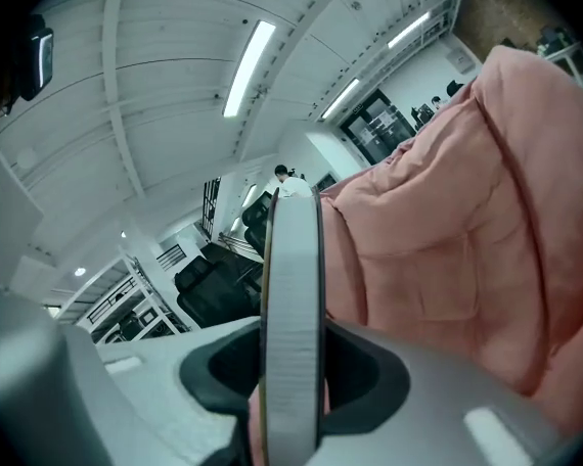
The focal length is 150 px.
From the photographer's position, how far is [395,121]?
379.4 cm

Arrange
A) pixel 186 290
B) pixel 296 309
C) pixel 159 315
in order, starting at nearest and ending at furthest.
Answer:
pixel 296 309, pixel 186 290, pixel 159 315

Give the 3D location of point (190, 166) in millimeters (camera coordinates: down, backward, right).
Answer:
(-1389, -2748, -2044)

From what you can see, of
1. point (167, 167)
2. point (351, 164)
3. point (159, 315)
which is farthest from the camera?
point (351, 164)

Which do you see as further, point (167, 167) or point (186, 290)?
point (167, 167)

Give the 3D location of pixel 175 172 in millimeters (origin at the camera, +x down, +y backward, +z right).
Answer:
(-1211, -2537, -2244)

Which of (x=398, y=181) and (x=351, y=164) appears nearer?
(x=398, y=181)

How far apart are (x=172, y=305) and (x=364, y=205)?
2693mm

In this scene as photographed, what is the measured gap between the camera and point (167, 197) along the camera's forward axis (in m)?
2.561

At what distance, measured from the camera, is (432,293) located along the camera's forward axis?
212 mm

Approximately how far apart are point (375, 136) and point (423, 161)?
5.933 meters

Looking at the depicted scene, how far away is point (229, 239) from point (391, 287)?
6.025 metres

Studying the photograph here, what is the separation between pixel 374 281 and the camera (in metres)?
0.314

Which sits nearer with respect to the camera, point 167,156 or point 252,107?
point 167,156

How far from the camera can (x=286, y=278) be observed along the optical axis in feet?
0.265

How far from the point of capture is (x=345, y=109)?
163.71 inches

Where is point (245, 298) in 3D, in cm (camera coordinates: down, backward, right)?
(54.1, -118.8, -38.0)

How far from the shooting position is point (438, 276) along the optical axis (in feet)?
0.689

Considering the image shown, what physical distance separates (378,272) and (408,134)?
5.858 meters

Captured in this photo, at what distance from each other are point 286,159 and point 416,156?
14.772 ft

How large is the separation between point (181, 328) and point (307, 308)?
248.7 cm

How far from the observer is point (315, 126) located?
4.177m

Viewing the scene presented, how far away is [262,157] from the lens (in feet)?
13.248
